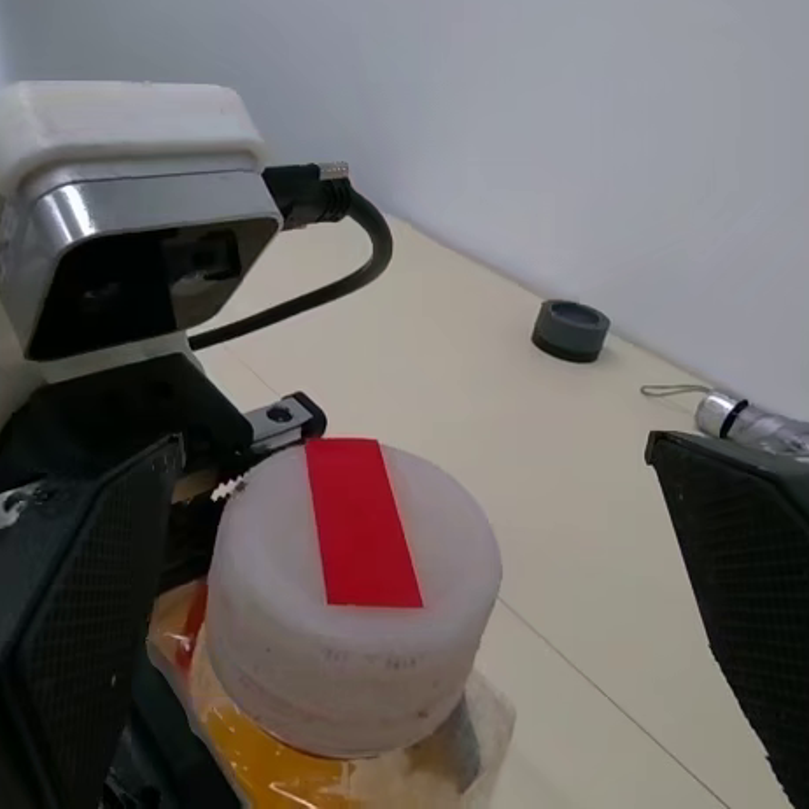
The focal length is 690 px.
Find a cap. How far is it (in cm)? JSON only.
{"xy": [352, 590], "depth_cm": 8.8}
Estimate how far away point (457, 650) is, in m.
0.088
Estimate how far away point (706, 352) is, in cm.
64.9
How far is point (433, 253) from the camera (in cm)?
83.5
